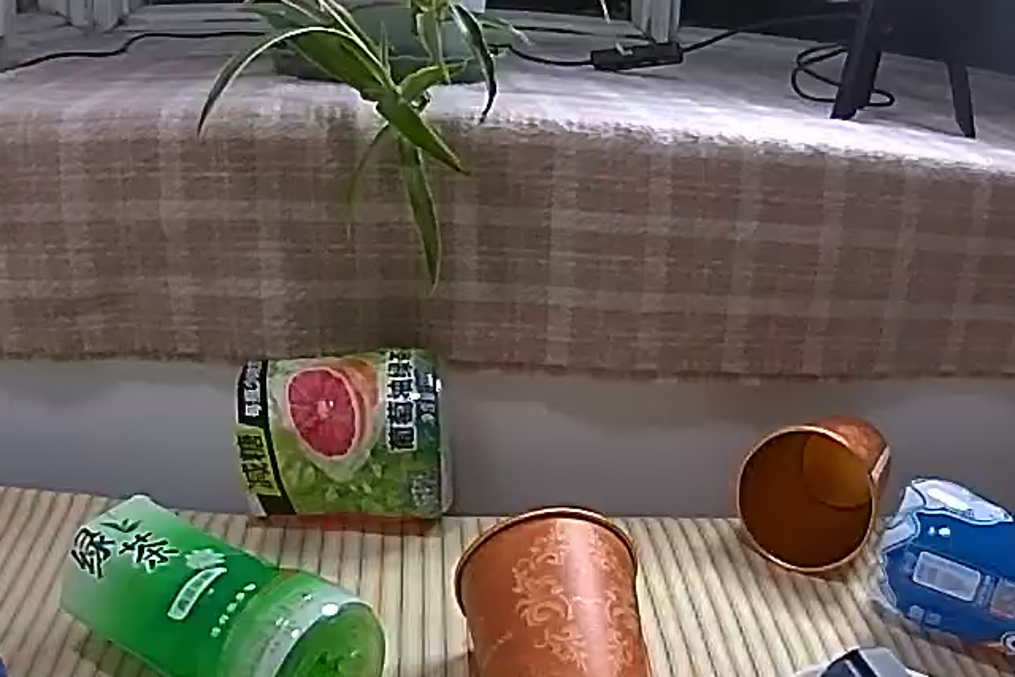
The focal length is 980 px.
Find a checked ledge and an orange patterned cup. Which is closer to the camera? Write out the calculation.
Checked ledge: pixel (559, 229), depth ~ 46.6 cm
Orange patterned cup: pixel (559, 641), depth ~ 30.8 cm
Comparison: 30.8 < 46.6
Closer: orange patterned cup
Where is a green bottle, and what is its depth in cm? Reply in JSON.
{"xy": [225, 625], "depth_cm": 30.7}
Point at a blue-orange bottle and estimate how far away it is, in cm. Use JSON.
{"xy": [1003, 585], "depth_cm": 34.8}
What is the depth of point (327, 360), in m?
0.46
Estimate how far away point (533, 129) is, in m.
0.45
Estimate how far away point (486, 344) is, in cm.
49.1
